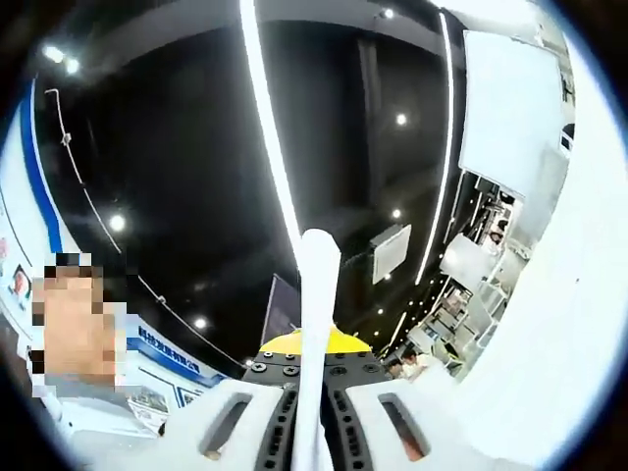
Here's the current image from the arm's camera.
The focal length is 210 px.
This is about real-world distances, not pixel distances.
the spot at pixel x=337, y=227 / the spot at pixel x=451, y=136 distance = 3.00 m
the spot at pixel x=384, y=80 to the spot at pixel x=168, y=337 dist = 4.55 m
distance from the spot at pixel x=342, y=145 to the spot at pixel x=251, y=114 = 1.13 m
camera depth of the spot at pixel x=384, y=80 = 2.01 m
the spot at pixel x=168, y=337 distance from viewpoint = 2.13 m
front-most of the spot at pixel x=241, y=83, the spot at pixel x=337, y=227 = the spot at pixel x=241, y=83
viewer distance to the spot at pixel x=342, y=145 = 2.26 m
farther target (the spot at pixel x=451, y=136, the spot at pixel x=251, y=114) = the spot at pixel x=451, y=136
